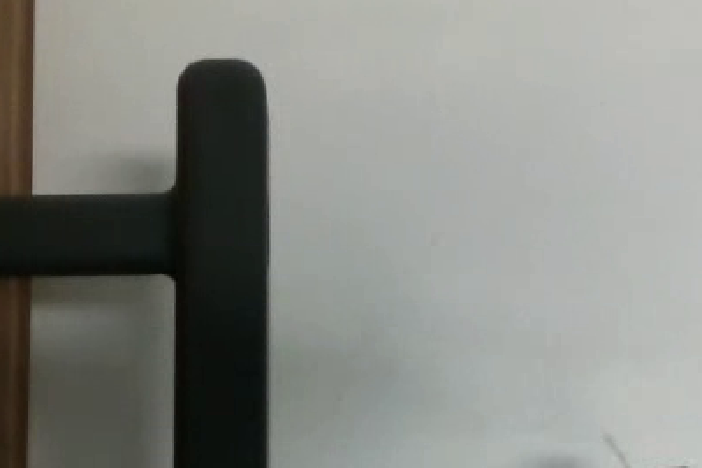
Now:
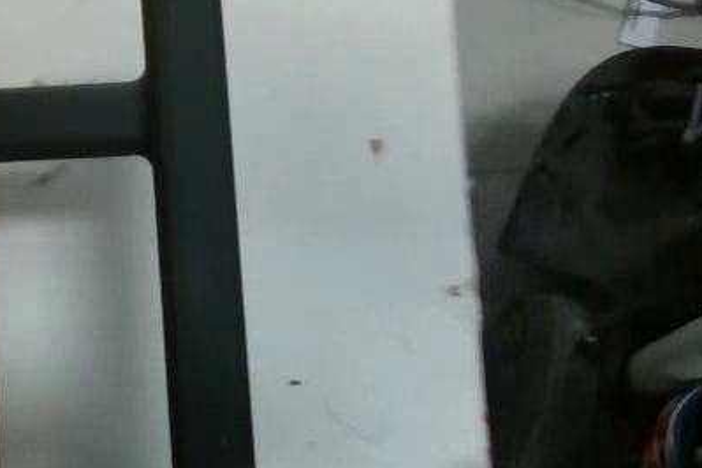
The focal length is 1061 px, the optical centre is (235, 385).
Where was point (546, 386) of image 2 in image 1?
out of view
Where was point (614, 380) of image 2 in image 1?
out of view
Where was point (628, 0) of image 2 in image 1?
out of view
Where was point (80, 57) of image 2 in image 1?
out of view
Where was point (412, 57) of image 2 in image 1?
out of view
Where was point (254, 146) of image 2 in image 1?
out of view
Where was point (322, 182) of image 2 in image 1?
out of view
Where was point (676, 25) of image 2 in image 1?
out of view
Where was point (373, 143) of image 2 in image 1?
out of view
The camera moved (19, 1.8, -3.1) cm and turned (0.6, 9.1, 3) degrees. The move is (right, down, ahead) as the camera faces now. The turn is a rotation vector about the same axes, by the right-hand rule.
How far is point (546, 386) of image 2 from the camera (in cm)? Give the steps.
In image 1: out of view, so can't triangulate
Depth: about 64.4 cm
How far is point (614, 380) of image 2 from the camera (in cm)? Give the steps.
In image 1: out of view, so can't triangulate
Depth: about 65.3 cm
